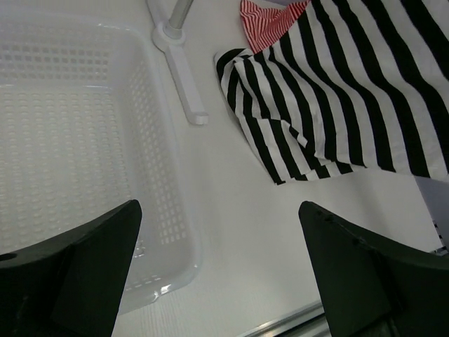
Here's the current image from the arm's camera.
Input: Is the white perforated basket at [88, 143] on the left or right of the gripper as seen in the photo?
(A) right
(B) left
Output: (B)
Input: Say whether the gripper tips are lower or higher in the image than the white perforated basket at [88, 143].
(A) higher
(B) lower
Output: (B)
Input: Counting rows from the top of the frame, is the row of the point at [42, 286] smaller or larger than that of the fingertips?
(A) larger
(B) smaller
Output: (A)
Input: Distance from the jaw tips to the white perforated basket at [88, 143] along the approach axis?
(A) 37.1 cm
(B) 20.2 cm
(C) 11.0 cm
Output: (B)
